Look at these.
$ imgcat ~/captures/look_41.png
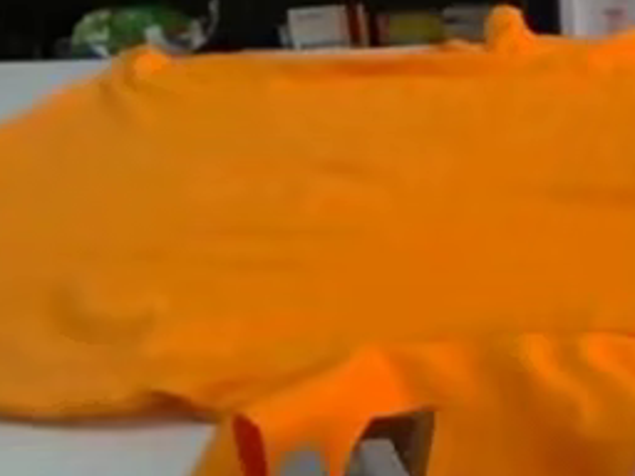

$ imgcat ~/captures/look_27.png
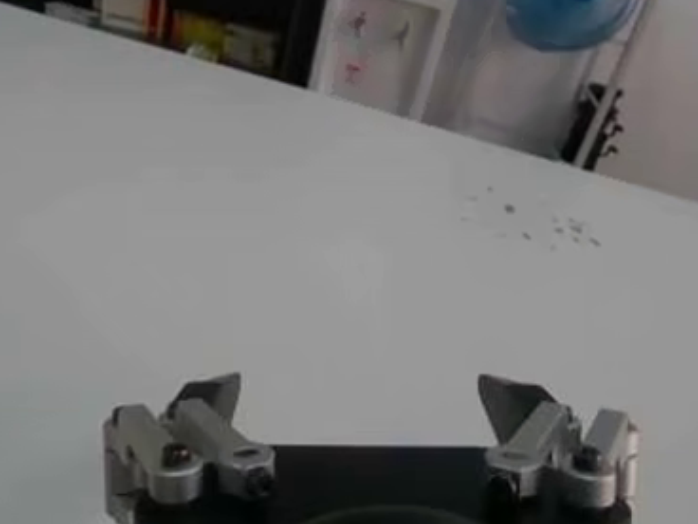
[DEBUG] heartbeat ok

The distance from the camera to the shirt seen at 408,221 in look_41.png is 0.40 meters.
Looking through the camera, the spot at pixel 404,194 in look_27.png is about 0.48 meters away.
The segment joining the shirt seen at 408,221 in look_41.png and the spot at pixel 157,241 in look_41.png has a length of 0.12 meters.
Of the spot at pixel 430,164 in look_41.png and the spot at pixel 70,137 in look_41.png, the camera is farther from the spot at pixel 70,137 in look_41.png.
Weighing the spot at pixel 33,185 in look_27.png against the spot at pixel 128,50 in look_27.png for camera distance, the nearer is the spot at pixel 33,185 in look_27.png.
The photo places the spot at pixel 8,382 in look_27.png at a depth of 0.25 meters.
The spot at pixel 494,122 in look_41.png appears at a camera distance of 0.49 meters.
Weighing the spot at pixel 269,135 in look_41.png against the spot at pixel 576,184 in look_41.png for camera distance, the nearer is the spot at pixel 576,184 in look_41.png.
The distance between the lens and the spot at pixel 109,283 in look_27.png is 0.31 meters.
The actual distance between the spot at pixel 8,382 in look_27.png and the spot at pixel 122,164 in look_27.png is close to 0.20 meters.
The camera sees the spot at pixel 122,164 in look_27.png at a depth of 0.42 meters.
